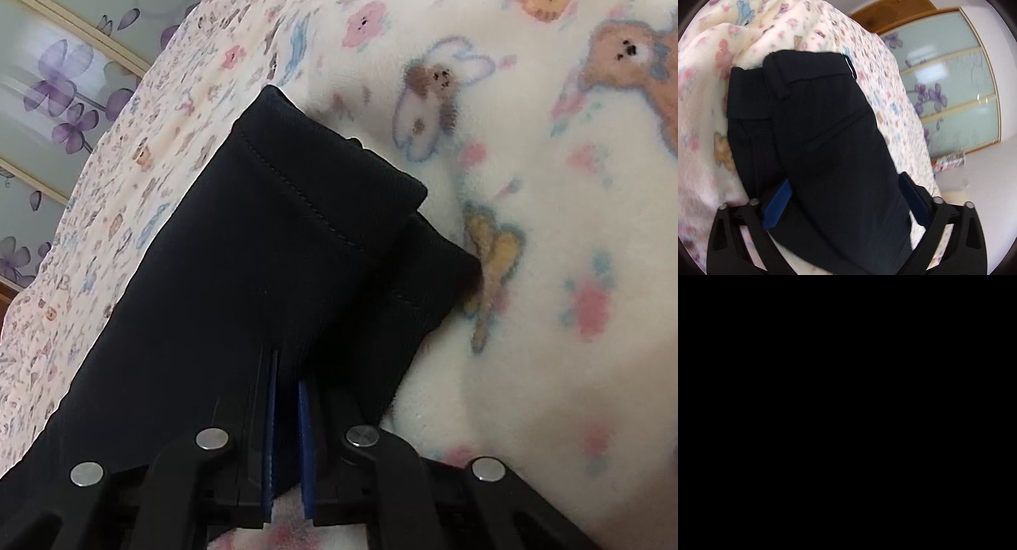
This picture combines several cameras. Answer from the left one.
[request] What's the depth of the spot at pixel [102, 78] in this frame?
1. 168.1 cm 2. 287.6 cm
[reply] 1
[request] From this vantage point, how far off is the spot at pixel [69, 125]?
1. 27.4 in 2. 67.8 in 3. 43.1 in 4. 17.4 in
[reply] 2
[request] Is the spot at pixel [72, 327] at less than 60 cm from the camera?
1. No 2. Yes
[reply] 2
